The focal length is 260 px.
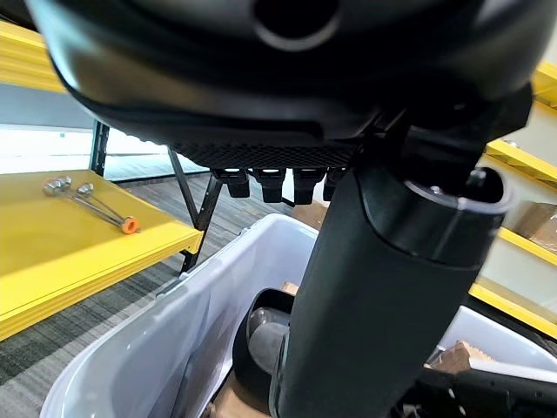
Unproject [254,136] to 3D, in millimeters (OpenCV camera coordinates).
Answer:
(-8, -19, 60)

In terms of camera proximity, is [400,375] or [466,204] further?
[400,375]

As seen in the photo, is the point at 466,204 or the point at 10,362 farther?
the point at 10,362

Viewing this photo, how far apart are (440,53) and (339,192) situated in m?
0.04

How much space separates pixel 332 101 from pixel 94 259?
0.67 metres

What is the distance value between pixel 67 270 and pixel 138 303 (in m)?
0.29

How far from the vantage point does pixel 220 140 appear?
0.06 m

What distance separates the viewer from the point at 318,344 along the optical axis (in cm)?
8.0

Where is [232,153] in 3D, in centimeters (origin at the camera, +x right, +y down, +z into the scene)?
(-1.7, -1.9, 7.7)

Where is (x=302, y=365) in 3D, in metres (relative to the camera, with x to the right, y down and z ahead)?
(0.004, 0.048, 0.087)

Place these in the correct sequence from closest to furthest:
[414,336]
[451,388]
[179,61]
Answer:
[179,61], [414,336], [451,388]

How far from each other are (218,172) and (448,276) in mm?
103

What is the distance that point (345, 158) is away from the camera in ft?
0.25

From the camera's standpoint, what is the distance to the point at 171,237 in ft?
2.49

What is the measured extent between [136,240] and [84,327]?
0.771 ft

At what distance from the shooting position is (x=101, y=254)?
581 millimetres

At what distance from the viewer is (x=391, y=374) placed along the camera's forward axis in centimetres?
7.7

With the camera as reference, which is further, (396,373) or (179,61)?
(396,373)

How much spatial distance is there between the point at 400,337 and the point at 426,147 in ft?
0.16

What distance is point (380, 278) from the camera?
0.06 metres

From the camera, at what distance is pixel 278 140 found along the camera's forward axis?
0.06 metres

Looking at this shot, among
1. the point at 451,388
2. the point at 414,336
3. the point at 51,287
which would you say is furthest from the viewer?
the point at 51,287

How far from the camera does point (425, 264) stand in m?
0.06
